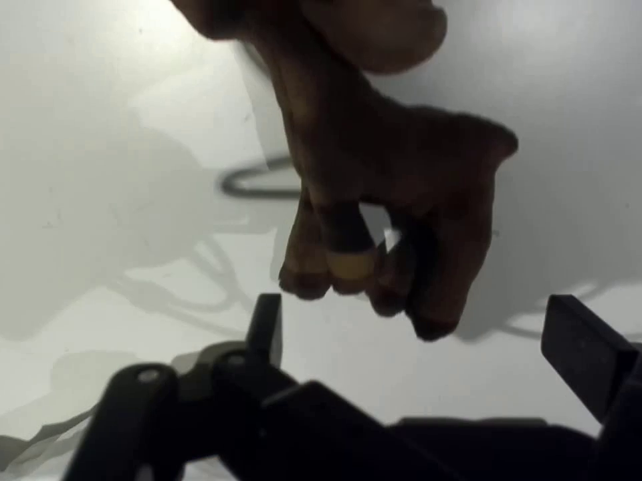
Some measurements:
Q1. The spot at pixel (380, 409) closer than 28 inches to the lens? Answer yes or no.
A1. Yes.

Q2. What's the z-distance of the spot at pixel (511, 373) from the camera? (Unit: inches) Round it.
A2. 14 inches.

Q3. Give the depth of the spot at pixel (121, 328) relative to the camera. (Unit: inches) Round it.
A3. 13 inches.

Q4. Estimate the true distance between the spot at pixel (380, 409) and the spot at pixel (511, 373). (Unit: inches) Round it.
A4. 4 inches.

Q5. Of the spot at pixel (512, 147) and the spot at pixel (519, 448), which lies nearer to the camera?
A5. The spot at pixel (519, 448).

